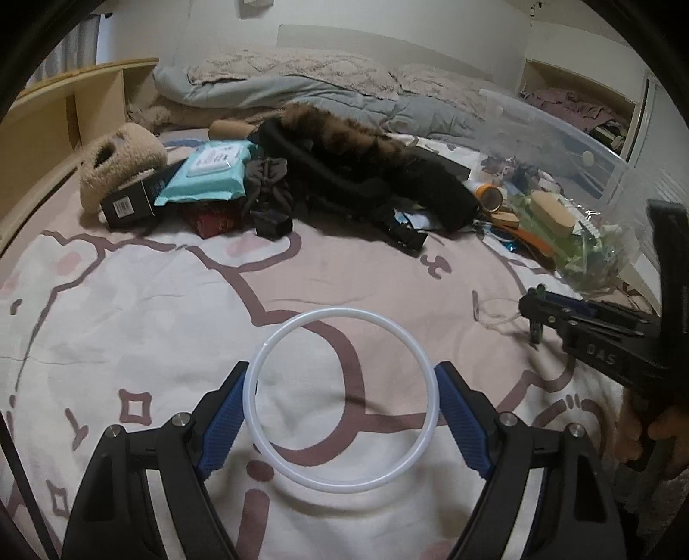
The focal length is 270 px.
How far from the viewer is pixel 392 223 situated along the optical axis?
263 mm

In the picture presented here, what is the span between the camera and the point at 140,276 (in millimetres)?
195

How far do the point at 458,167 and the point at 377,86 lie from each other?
0.542 meters

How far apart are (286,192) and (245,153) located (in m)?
0.086

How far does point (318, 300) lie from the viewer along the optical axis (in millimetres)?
201

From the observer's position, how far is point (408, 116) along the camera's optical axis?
0.696m

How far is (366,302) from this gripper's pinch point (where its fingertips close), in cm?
8.3

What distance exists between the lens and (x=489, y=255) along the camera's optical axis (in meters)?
0.285

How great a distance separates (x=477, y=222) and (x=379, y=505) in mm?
355

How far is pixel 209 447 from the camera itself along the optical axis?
6.6cm

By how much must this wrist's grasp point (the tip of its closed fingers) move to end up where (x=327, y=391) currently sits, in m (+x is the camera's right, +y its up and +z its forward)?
(-0.008, -0.022, 0.021)

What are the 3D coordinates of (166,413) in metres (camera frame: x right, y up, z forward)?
(-0.105, -0.070, 0.121)

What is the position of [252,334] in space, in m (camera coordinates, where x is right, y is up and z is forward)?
(-0.061, -0.027, 0.173)

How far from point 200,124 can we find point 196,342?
2.600ft

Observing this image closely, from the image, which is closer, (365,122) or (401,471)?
(401,471)

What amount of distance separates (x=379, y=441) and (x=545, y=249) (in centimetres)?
33.3

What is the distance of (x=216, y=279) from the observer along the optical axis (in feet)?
0.670

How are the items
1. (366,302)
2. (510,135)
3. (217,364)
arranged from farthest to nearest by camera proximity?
1. (510,135)
2. (366,302)
3. (217,364)

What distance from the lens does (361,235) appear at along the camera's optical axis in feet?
0.890

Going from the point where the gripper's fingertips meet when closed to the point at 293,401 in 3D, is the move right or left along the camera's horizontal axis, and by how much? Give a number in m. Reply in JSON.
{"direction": "left", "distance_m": 0.028}

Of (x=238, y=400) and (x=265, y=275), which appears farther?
(x=265, y=275)

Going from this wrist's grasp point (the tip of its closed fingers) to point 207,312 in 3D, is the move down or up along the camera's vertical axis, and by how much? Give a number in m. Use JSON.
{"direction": "up", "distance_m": 0.022}

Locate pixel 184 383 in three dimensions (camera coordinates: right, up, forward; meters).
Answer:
(-0.099, -0.055, 0.138)

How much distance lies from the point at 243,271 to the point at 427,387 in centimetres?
17.3

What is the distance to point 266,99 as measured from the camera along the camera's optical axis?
59.9 cm

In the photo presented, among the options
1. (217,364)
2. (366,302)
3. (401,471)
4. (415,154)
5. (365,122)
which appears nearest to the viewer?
(401,471)

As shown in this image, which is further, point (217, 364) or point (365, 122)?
point (365, 122)
